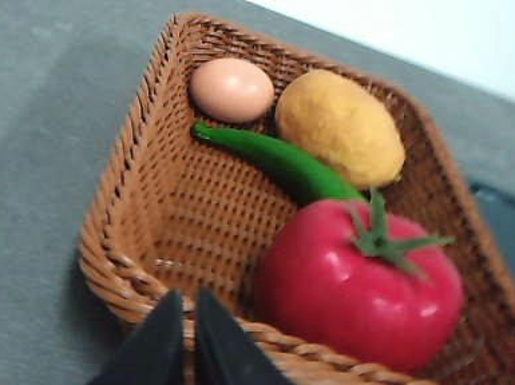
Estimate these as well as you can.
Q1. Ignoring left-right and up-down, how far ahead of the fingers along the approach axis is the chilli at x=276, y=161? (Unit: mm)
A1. 242 millimeters ahead.

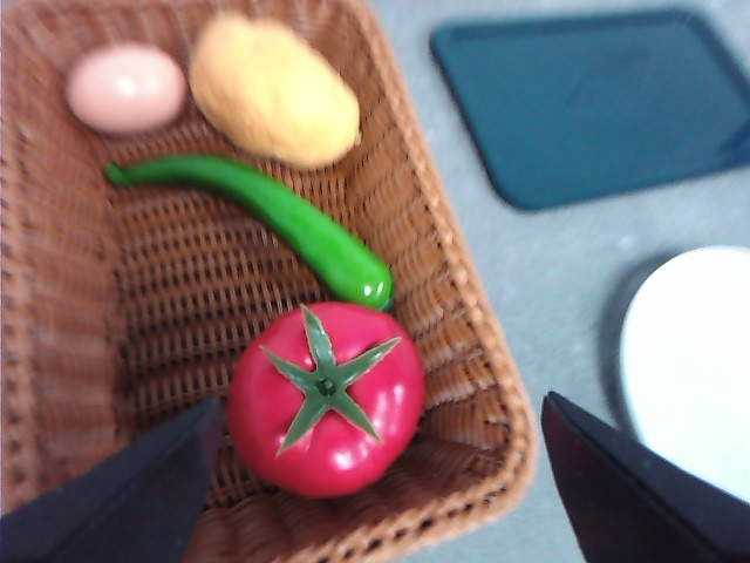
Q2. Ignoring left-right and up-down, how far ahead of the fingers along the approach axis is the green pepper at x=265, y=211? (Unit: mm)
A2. 161 millimeters ahead.

